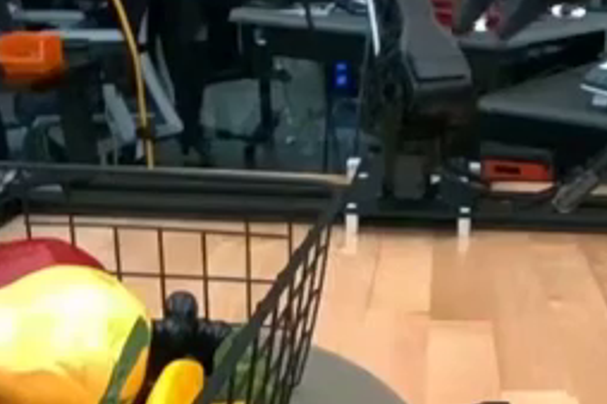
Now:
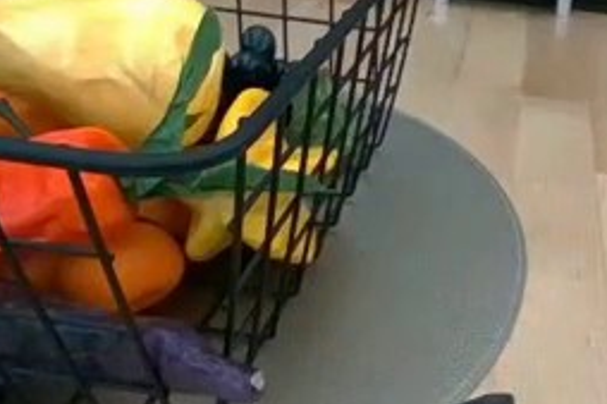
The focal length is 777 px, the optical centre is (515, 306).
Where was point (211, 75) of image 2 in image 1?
[141, 357]
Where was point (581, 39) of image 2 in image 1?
[482, 258]
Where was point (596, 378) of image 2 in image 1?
out of view
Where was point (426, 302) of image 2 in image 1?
out of view
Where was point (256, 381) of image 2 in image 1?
out of view
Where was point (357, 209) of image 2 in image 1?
out of view
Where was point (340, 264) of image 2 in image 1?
out of view
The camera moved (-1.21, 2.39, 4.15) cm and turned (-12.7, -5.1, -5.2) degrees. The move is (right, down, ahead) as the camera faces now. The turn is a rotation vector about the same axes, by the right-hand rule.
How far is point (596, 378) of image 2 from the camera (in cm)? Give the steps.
Match in image 1: out of view, so can't triangulate
Depth ≈ 34.6 cm
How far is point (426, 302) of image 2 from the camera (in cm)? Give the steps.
Match in image 1: out of view, so can't triangulate
Depth ≈ 37.5 cm
